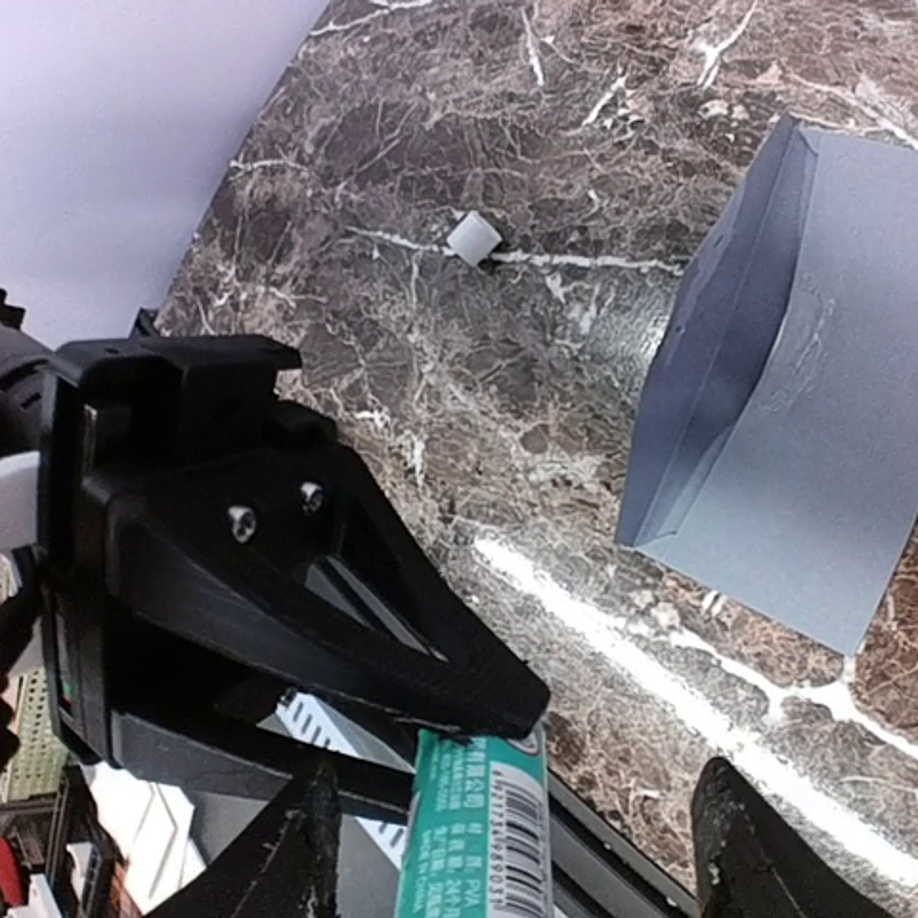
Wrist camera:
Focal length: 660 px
> My fingers vs the envelope at (809,368): how far apart, left to right? Roughly is fine.
123 millimeters to the right.
> How far forward is the envelope at (809,368), measured from the fingertips along where the gripper points? Roughly is fine.
186 millimeters.
> In the camera on the hand, the envelope at (809,368) is how much up or down from the gripper center line? Roughly is fine.
12 millimeters up.
